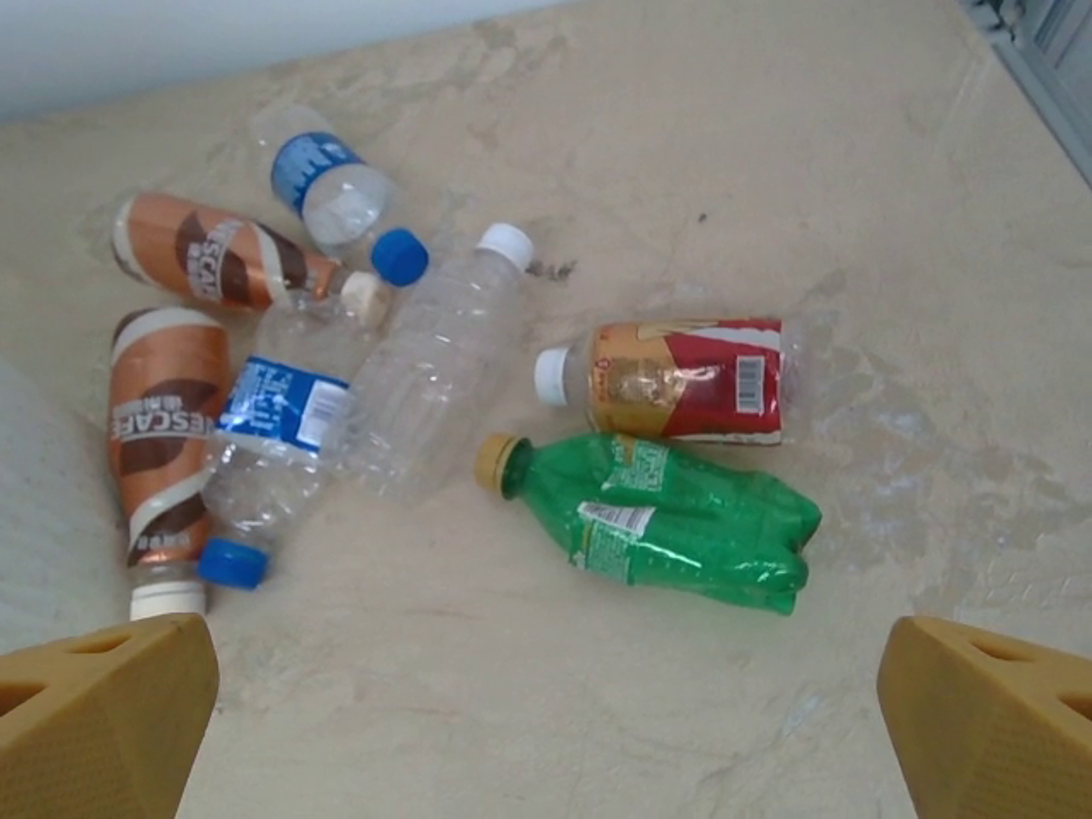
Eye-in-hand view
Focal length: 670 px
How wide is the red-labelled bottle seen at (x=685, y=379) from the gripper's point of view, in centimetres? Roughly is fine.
5

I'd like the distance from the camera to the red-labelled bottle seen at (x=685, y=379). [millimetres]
303

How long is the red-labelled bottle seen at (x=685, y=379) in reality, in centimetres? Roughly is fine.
13

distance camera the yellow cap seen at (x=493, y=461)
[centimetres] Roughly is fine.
33

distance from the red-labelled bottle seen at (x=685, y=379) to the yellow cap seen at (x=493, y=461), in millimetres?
99

